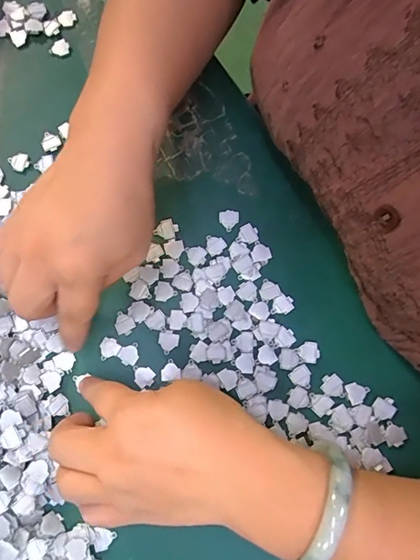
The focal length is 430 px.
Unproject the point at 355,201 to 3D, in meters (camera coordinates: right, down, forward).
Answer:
(0.078, -0.042, 0.236)

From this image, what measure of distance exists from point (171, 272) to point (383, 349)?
6.13 inches

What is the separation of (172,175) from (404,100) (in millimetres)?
171

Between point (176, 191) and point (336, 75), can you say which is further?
point (176, 191)

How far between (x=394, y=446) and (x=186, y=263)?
0.604 feet

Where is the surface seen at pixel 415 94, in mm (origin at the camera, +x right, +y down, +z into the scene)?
(89, -81, 194)

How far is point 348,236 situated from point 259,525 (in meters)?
0.166

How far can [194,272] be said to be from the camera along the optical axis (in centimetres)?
30.5

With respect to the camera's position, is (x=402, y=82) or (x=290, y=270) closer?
(x=402, y=82)

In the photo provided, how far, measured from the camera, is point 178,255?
309mm

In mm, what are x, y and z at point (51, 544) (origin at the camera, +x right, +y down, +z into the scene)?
(-100, 166, 257)

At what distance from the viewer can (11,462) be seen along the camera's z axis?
10.25 inches

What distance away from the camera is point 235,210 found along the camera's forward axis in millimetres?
317

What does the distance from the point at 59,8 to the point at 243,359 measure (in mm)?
322

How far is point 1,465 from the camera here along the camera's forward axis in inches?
10.21

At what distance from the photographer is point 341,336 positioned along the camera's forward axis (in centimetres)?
29.6

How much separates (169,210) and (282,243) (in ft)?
0.284

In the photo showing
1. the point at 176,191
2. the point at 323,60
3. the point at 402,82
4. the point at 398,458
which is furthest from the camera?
the point at 176,191

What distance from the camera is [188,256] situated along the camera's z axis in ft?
1.013

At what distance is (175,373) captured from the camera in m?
0.289

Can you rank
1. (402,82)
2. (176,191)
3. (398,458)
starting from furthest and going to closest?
1. (176,191)
2. (398,458)
3. (402,82)

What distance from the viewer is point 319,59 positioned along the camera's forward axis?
8.65 inches
